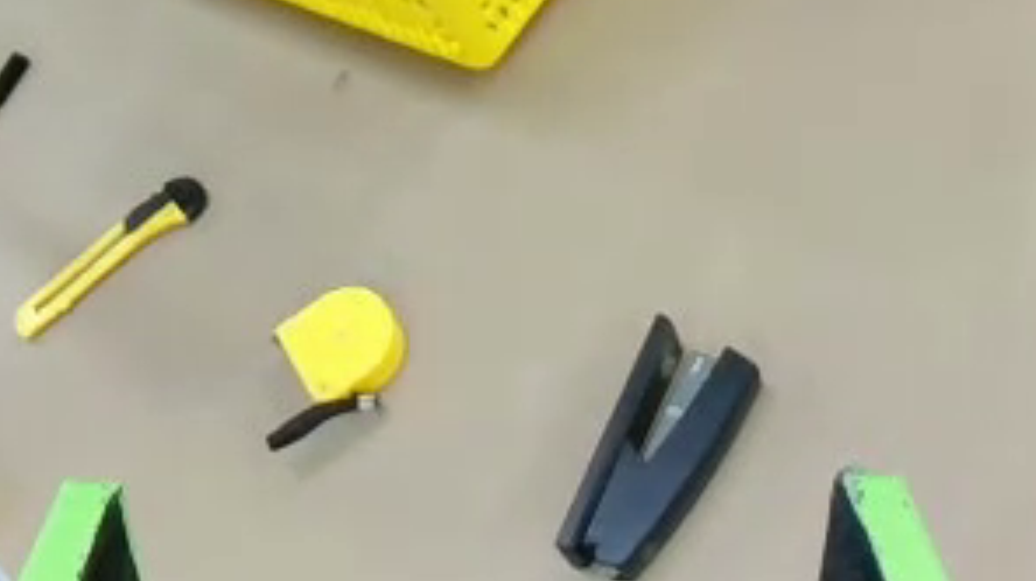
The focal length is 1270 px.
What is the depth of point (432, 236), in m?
0.69
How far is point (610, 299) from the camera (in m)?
0.63
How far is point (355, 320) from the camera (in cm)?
64.4
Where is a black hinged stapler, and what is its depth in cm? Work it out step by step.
Position in the image: (680, 414)
Endpoints: (602, 432), (705, 484)
Size in the image = √((705 − 602)² + (484 − 432)²) = 115 px
True size ≈ 5.1 cm
Depth = focal length × true size ÷ size in the image = 1270 × 5.1 ÷ 115 = 56.3 cm
